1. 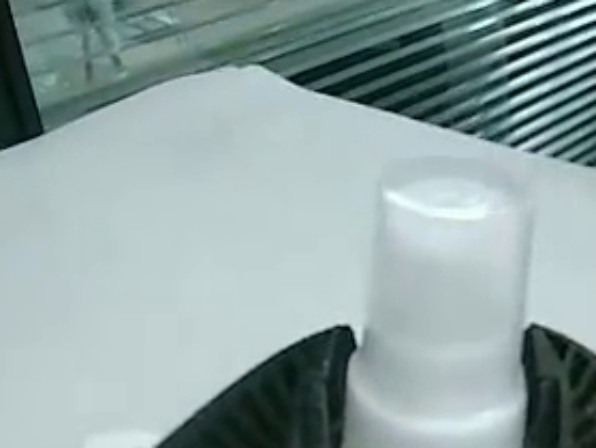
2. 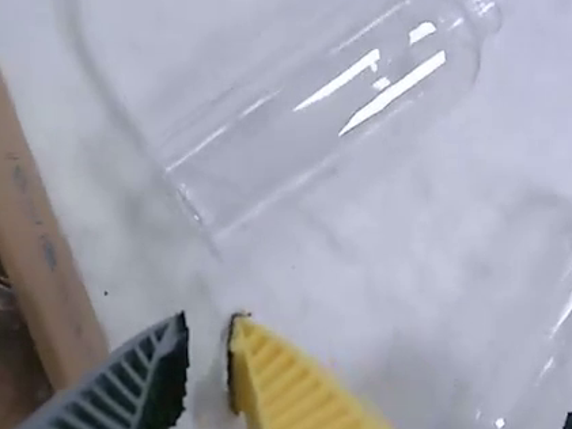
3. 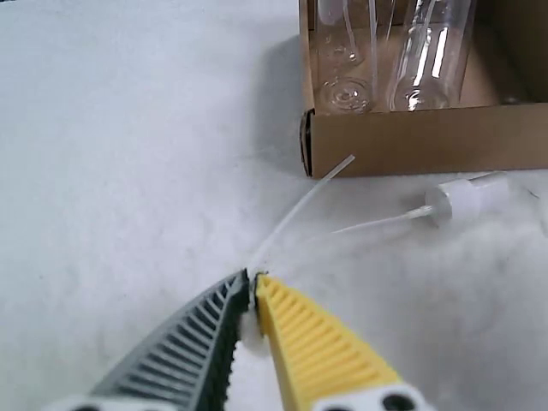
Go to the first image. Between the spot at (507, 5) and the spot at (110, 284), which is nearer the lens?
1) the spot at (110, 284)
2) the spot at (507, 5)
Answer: 1
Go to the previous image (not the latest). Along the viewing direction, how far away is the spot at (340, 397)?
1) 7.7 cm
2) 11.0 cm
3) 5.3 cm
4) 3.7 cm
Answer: 2
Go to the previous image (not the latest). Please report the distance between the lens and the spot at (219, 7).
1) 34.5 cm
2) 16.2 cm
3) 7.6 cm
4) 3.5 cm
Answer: 2
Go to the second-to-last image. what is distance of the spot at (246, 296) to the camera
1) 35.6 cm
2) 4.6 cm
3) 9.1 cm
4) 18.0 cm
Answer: 4
